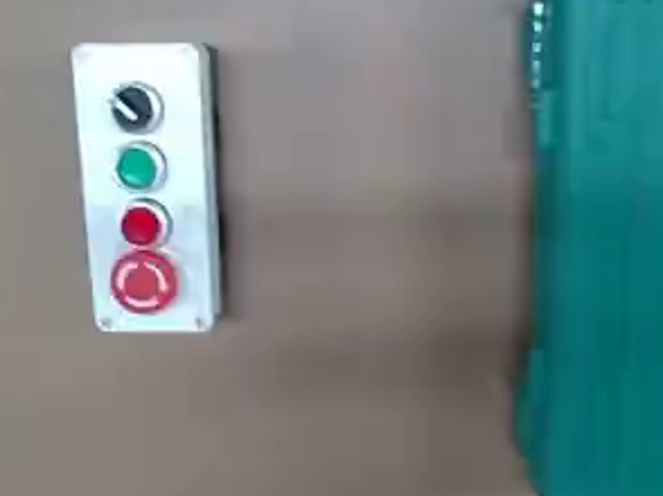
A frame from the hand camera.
Seen from the camera, the spot at pixel (199, 368) lies at a depth of 61.1 centimeters.
From the lens, the box seen at (143, 188) is about 50.9 centimeters away.
Of the pair the largest red knob seen at (143, 280) and the spot at pixel (289, 260), the one farther out is the spot at pixel (289, 260).
Measured in 3D, the distance from the box seen at (143, 188) to the largest red knob seen at (143, 280) is 5.4 centimeters.
In camera coordinates, the spot at pixel (21, 52) has a depth of 56.9 centimeters.
The spot at pixel (350, 14) has a depth from the camera of 55.3 centimeters.
From where the picture was taken, the spot at pixel (370, 465) is about 62.2 centimeters away.
Between the spot at pixel (199, 368) and the spot at pixel (21, 52), the distance is 23.7 centimeters.
